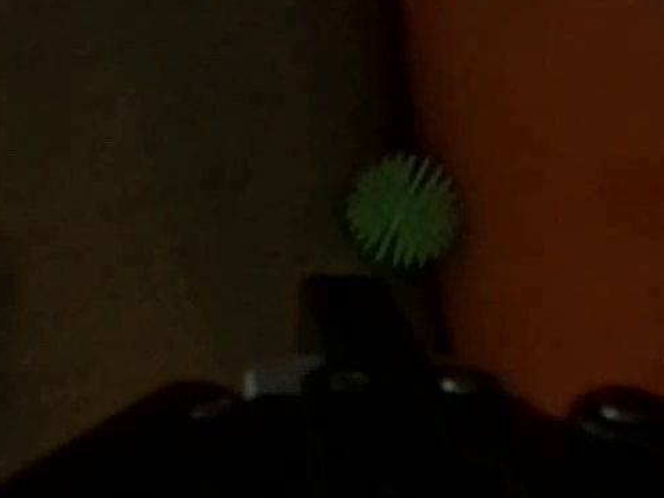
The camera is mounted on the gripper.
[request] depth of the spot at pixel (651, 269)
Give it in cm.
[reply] 26.7cm
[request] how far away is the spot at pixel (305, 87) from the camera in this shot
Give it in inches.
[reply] 12.6in
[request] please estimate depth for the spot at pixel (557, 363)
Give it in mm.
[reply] 285mm
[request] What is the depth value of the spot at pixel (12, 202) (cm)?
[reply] 26.3cm
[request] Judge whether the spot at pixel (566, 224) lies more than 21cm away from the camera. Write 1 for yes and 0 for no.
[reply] 1
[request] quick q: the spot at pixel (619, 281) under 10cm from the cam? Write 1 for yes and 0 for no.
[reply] 0
